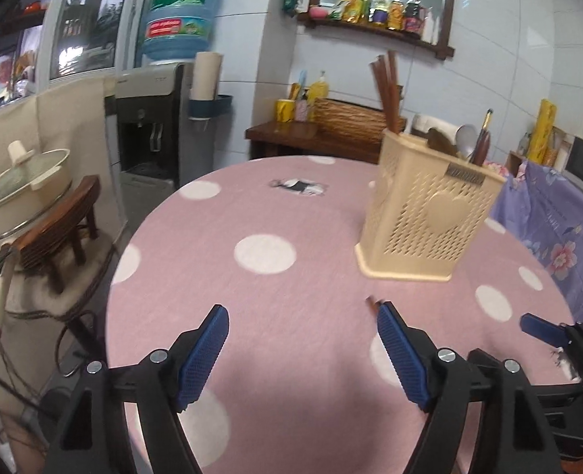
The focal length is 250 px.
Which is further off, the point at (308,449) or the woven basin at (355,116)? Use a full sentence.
Of the point at (308,449) and the woven basin at (355,116), the one farther from the camera is the woven basin at (355,116).
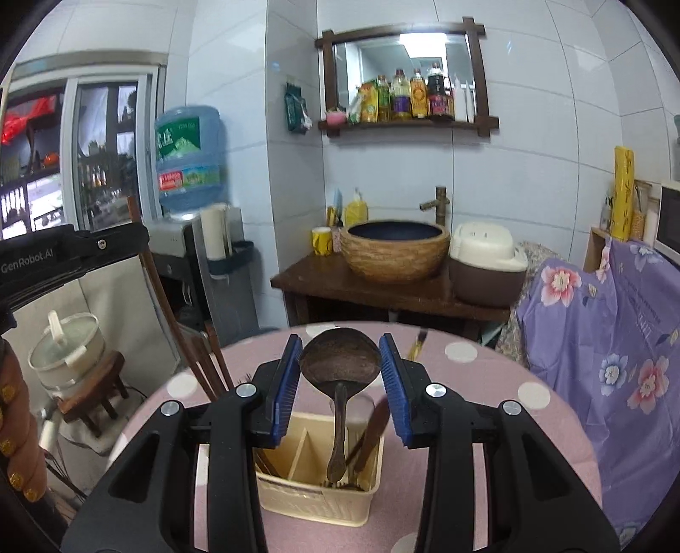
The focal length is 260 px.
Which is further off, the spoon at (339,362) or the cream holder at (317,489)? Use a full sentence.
Of the spoon at (339,362) and the cream holder at (317,489), the one farther from the camera is the cream holder.
